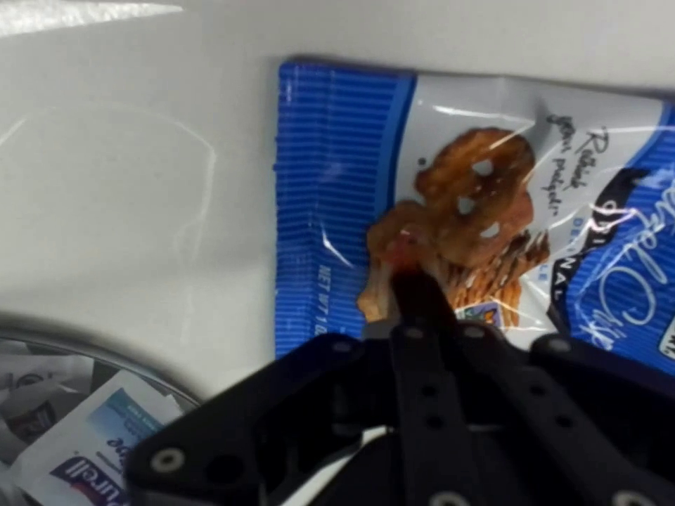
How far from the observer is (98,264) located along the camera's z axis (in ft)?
0.583

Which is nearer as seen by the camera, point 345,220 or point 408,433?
point 408,433

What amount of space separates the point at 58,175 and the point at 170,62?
5.2 cm

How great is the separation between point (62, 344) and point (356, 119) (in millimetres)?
136

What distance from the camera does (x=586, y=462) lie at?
78 millimetres

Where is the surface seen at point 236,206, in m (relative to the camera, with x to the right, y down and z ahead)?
(-0.033, -0.015, 0.169)

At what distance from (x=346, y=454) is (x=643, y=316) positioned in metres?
0.121

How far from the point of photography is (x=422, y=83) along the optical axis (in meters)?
0.147

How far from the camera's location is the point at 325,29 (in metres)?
0.140

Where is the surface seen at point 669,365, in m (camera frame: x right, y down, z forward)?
(0.112, 0.038, 0.179)

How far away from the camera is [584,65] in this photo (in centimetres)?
15.4

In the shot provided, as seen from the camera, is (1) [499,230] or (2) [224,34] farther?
(1) [499,230]

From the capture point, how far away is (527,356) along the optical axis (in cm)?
12.5

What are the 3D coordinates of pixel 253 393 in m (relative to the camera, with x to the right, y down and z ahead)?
(-0.017, 0.028, 0.102)

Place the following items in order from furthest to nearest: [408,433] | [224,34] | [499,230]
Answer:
[499,230] > [224,34] > [408,433]

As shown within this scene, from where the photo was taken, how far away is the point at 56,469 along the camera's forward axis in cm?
15.4

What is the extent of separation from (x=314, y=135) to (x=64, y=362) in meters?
0.123

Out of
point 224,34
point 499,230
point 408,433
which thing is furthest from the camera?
point 499,230

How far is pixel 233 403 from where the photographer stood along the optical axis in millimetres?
99

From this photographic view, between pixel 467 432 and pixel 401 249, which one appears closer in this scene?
pixel 467 432

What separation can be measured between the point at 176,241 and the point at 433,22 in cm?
10.6

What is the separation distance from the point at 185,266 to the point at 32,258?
0.052 metres

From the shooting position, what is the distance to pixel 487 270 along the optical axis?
0.173m
